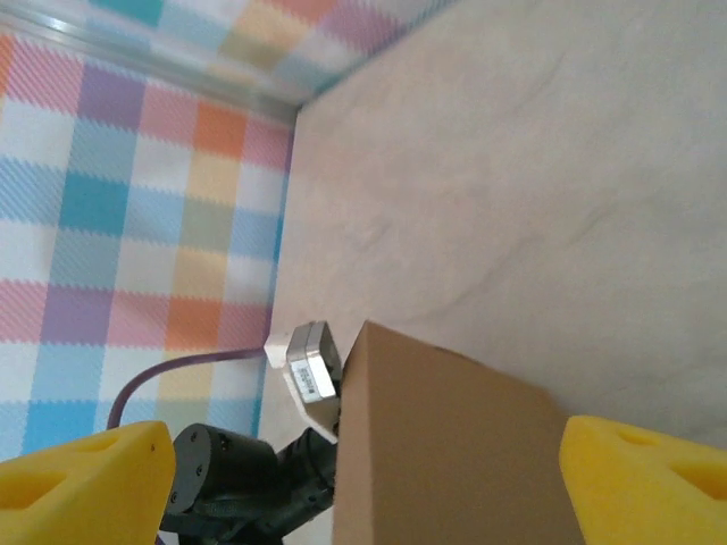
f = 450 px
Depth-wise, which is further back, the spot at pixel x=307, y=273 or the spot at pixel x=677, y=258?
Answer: the spot at pixel x=307, y=273
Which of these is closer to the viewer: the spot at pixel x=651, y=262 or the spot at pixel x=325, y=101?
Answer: the spot at pixel x=651, y=262
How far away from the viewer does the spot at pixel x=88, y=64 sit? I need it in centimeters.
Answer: 69.0 centimeters
